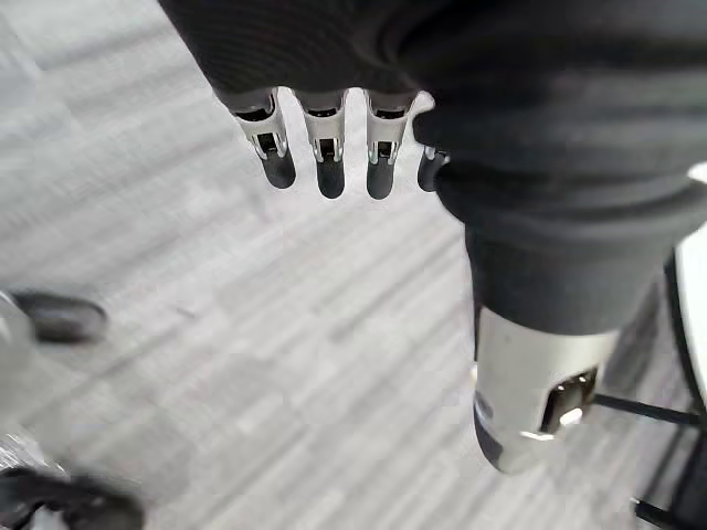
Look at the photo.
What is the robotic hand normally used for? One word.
Grasping
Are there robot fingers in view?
Yes, several are visible.
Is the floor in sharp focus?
No, it's blurry.
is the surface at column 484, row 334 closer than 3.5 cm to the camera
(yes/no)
no
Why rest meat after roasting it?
Resting lets the juices redistribute so the meat stays moist when cut.
